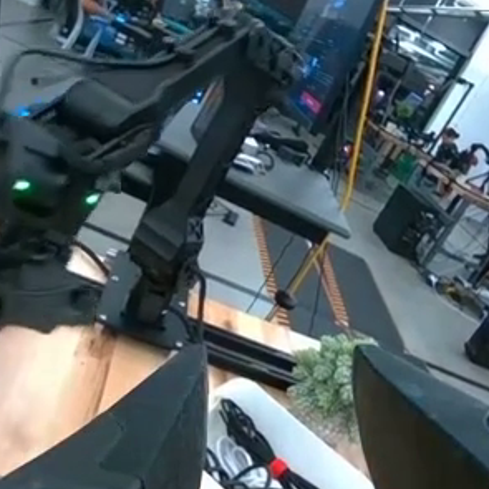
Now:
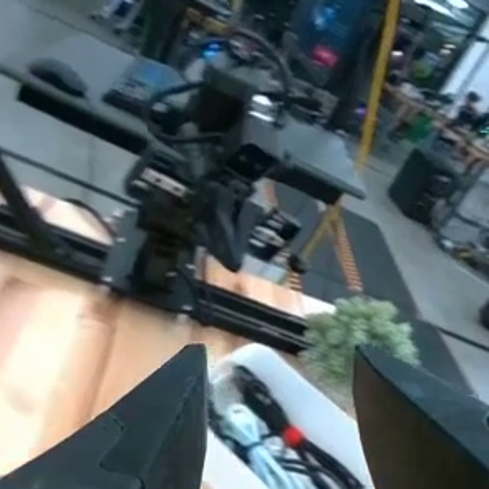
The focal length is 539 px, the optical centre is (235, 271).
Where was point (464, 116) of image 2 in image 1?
[447, 154]
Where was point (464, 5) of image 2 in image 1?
[444, 49]
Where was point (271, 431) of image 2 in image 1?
[256, 463]
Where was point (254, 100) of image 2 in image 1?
[243, 143]
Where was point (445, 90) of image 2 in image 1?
[428, 129]
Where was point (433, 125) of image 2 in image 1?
[417, 162]
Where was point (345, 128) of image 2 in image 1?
[331, 166]
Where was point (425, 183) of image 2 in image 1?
[410, 218]
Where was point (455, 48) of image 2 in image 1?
[436, 89]
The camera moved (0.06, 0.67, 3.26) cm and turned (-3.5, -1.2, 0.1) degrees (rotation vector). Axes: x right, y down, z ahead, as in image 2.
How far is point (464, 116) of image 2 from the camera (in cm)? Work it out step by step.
Same point in image 1: (447, 154)
Lens distortion: small
Without the rotation = (447, 154) rotated by (3.5, 1.2, -0.1) degrees = (463, 117)
Shift in x = 463 − 464 = -1 px, too small to triangulate
Depth by eye ≈ 503.8 cm
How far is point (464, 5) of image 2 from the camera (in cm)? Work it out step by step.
Same point in image 1: (444, 49)
Lens distortion: small
Without the rotation = (444, 49) rotated by (3.5, 1.2, -0.1) degrees = (463, 7)
Shift in y = 7 − 5 = 2 px, too small to triangulate
Depth by eye ≈ 487.7 cm
